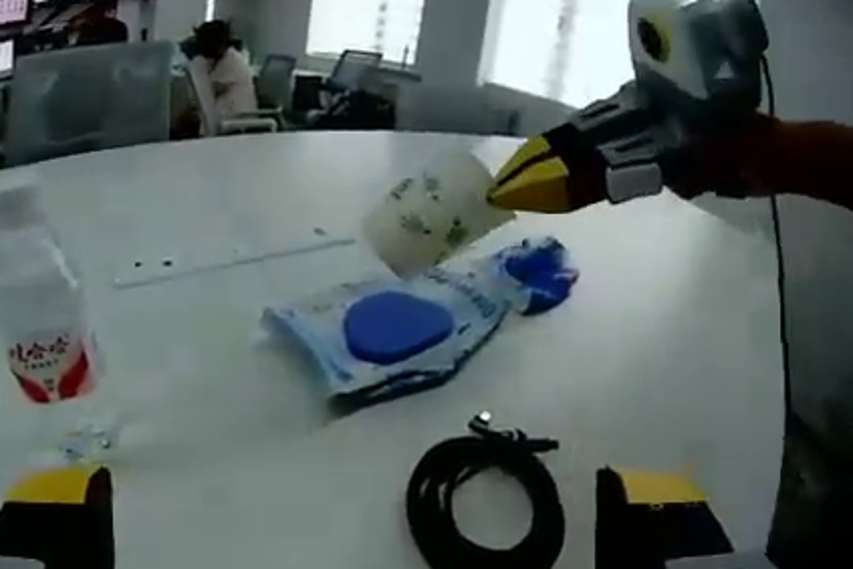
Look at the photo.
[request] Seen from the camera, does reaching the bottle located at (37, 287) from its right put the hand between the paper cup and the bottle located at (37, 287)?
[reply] yes
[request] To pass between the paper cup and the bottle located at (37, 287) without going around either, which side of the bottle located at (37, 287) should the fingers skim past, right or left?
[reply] right
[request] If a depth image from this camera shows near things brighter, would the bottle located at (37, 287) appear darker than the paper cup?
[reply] no
